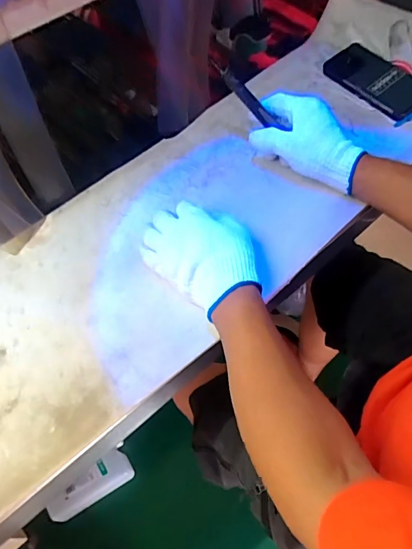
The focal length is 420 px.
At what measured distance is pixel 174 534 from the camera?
3.503 ft

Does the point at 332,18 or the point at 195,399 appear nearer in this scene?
the point at 195,399

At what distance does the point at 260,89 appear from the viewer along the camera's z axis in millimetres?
746

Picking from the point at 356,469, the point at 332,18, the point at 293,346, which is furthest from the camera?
the point at 293,346

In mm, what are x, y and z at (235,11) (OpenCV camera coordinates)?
(64, -480, 874)

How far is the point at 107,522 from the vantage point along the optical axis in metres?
1.07

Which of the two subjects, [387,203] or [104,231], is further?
[104,231]

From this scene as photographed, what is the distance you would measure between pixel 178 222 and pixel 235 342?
16.5cm

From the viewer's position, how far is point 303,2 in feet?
2.99

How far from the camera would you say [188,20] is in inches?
25.68

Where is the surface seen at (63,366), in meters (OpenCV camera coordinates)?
(-0.157, 0.108, 0.492)

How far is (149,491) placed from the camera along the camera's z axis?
111.1 centimetres

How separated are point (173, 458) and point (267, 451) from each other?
0.91 m

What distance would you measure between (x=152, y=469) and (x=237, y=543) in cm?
31.4

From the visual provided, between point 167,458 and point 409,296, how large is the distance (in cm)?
82.8

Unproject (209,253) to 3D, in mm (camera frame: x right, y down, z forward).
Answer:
(6, -20, 480)

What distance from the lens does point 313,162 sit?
547 mm

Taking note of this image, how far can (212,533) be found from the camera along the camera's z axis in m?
1.07

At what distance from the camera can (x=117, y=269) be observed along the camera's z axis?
55.7 centimetres

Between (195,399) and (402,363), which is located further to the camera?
(195,399)

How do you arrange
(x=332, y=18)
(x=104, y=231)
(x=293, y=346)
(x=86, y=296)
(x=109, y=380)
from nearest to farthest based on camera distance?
(x=109, y=380) → (x=86, y=296) → (x=104, y=231) → (x=332, y=18) → (x=293, y=346)

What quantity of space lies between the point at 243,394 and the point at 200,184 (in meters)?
0.35

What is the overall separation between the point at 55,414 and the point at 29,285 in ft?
0.59
